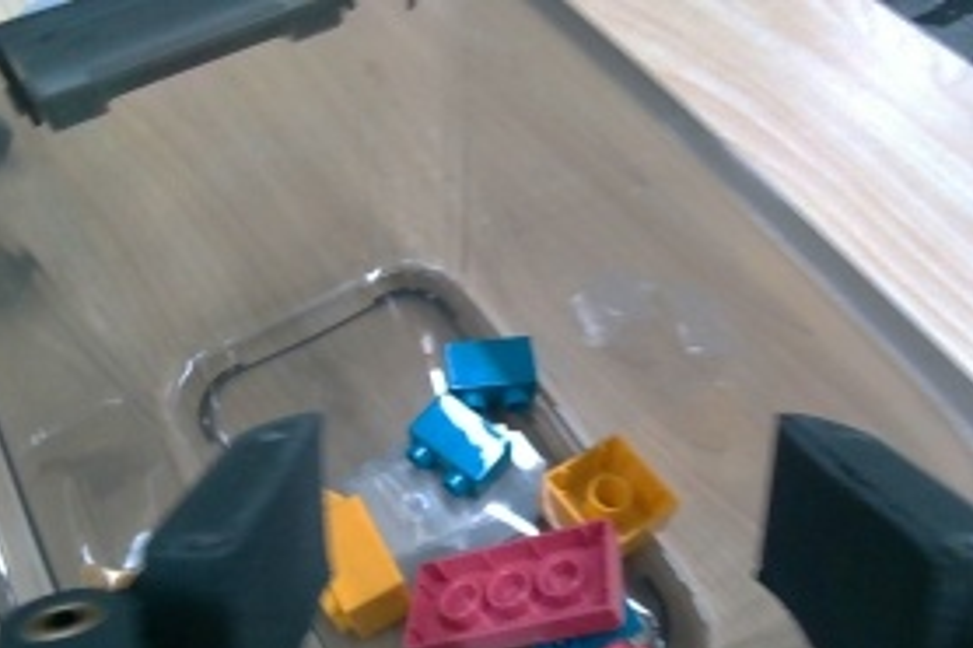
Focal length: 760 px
If the orange-yellow brick at (x=358, y=565) is pushed straight away from the red flat brick at (x=516, y=590), which way does the orange-yellow brick at (x=358, y=565) slide in the image, left or right?
Answer:
left
In standard image pixel coordinates, would the check x(the orange brick at (x=607, y=488)) > x(the orange-yellow brick at (x=358, y=565)) pass?
Answer:
yes
If your eyes travel down the frame, which of the orange brick at (x=607, y=488) or the red flat brick at (x=516, y=590) is the final one they meet?
Answer:
the red flat brick
